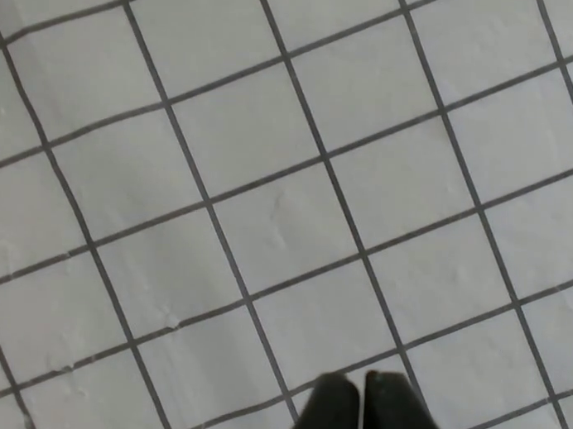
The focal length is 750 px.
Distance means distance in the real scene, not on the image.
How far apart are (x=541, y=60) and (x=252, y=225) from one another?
0.418ft

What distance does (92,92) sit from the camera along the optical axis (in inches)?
11.41

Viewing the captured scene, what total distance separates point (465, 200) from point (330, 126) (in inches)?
2.34

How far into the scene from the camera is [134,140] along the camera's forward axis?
289 millimetres

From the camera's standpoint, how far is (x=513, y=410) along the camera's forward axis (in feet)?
0.941

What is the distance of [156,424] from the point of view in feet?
0.969

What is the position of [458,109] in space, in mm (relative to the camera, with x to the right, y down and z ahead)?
(66, -40, 284)

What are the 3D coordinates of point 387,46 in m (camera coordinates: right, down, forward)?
(0.038, -0.064, 0.285)

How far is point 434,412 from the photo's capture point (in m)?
0.289

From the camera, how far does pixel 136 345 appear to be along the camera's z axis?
29.4 centimetres

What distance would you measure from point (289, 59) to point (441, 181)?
0.075 metres

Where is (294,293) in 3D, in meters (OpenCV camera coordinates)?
(0.003, 0.031, 0.290)

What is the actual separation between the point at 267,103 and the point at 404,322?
3.95 inches

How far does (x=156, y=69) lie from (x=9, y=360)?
0.413ft

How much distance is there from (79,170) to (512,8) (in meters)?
0.175

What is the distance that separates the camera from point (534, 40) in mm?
280

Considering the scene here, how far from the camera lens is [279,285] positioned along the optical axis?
0.290 m

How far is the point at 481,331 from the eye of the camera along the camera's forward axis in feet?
0.940
